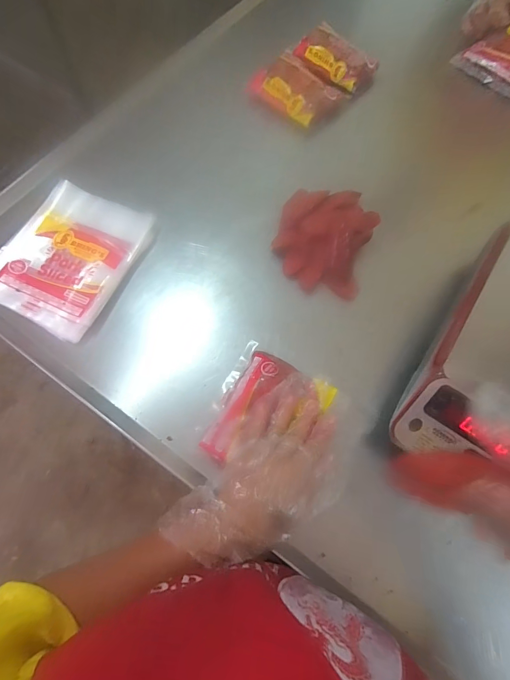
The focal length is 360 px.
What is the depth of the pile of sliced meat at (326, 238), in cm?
48.9
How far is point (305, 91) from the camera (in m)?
0.569
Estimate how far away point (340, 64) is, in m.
0.583
